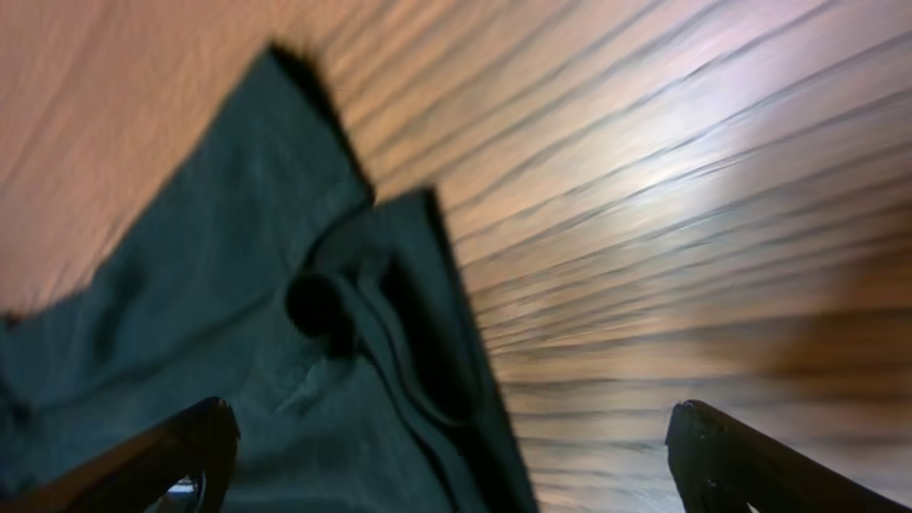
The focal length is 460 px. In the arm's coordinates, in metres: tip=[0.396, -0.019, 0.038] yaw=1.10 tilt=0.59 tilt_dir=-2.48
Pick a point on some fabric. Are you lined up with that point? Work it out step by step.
Fabric: pixel (274, 299)
Spot straight below the gripper: (538, 347)
Offset right in the image ≈ -0.120 m
Offset up in the image ≈ -0.005 m, ignoring height (the point only appears above the landing spot because of the viewpoint)
Image right, in the arm's axes = (cos(yaw), sin(yaw)) = (cos(1.10), sin(1.10)) = (0.454, 0.891)
Image up, in the arm's axes = (-sin(yaw), cos(yaw)) = (-0.891, 0.454)
Move = offset right × image right + offset up × image up = -0.120 × (0.454, 0.891) + (-0.005) × (-0.891, 0.454) = (-0.050, -0.109) m
Target = tip + move = (0.396, -0.019) + (-0.050, -0.109) = (0.346, -0.128) m
Length of the move = √((-0.050)² + (-0.109)²) = 0.120 m
Lined up (within 0.02 m)? 0.120 ≥ 0.02, so no
